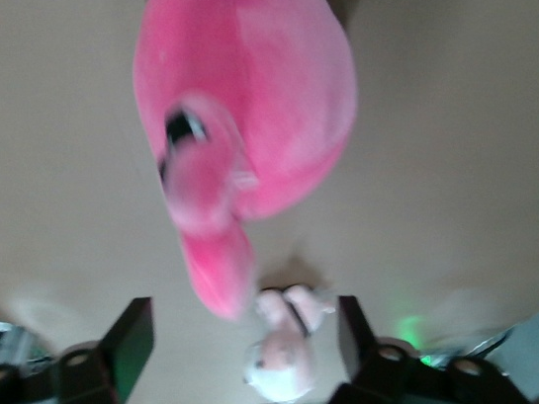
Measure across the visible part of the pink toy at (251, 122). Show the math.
Physical size ≈ 13.3 cm
Endpoints: (153, 152), (355, 92)
Size in the image = √((355 - 153)² + (152 - 92)²) = 211 px
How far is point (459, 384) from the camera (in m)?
0.094
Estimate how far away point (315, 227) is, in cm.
54.8
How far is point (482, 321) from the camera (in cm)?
99.6
